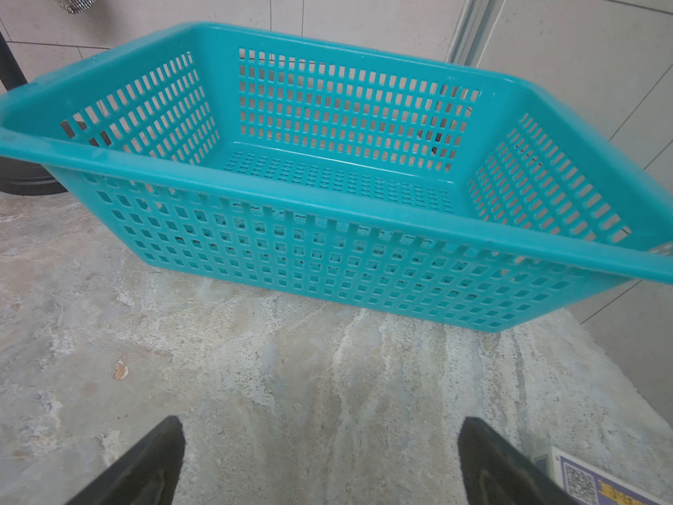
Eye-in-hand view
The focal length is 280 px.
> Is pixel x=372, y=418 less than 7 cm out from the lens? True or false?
False
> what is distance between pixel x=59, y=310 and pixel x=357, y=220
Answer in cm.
Around 20.9 cm
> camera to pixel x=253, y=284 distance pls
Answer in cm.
Around 20.3 cm
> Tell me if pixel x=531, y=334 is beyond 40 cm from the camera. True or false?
False
